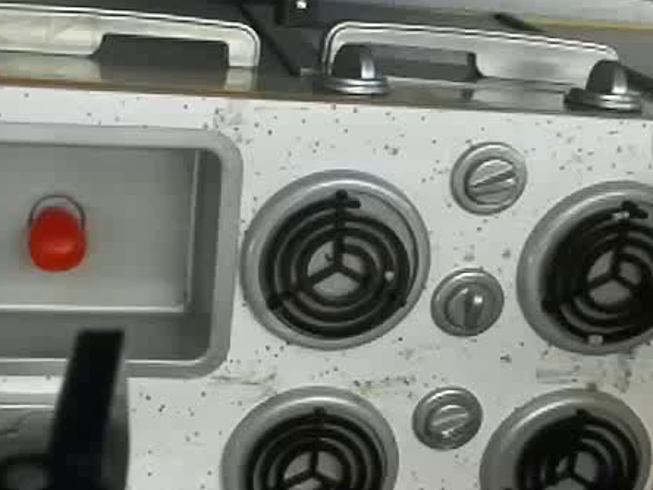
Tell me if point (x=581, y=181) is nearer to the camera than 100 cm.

Yep.

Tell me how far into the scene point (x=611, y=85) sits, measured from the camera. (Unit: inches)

34.8

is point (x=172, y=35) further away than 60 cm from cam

Yep.

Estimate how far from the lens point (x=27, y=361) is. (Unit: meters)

0.743

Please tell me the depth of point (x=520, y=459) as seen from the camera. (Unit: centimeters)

88.2

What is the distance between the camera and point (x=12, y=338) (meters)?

0.778

